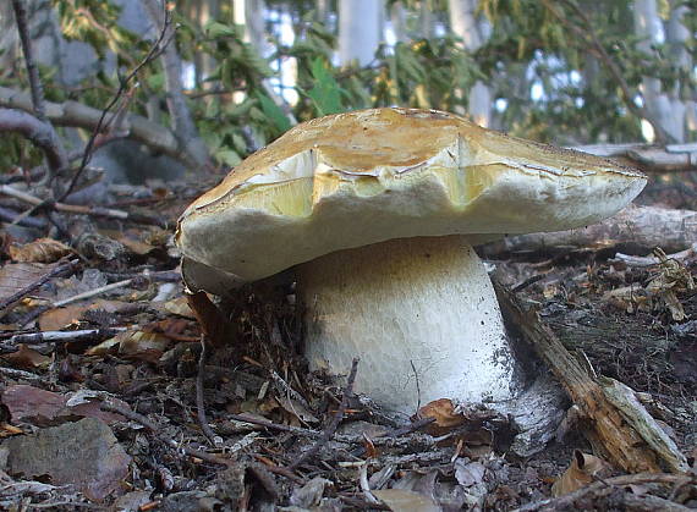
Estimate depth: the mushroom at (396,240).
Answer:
0.359 metres.
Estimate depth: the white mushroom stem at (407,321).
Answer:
0.358 metres.
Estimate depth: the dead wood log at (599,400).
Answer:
0.335 metres.
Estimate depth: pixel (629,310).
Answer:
0.427 metres.
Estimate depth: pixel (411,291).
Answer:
0.361 metres.
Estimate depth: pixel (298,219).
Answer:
0.305 metres.
